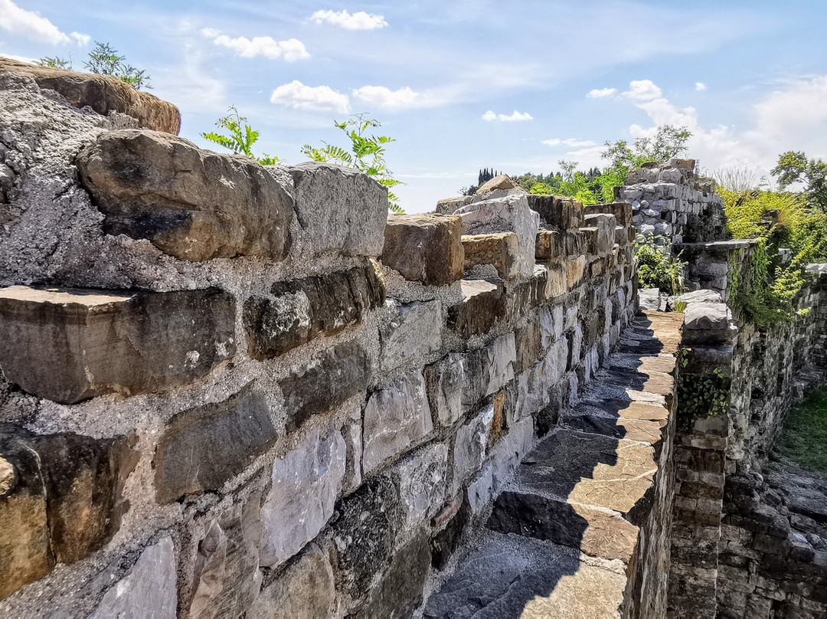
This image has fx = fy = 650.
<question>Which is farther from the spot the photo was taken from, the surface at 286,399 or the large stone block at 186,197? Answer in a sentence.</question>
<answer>It would be the surface at 286,399.</answer>
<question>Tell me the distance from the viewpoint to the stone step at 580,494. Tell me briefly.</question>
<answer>About 72.5 in.</answer>
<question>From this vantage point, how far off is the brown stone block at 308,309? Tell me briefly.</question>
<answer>Roughly 45.0 in from the viewpoint.</answer>
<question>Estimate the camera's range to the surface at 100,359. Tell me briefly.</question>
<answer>About 33.8 in.</answer>
